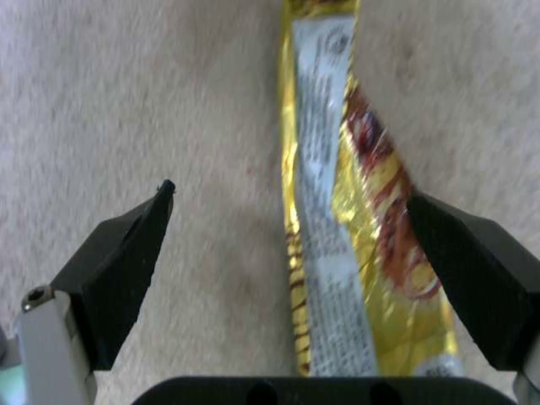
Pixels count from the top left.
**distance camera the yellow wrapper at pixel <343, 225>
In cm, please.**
It's about 14.9 centimeters away.

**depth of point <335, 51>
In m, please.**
I'd estimate 0.139 meters.

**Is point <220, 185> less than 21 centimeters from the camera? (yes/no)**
Yes.

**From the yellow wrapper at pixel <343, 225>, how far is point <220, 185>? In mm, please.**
~72 millimeters

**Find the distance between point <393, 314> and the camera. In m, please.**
About 0.142 meters from the camera.

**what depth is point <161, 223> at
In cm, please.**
About 10.8 centimeters.

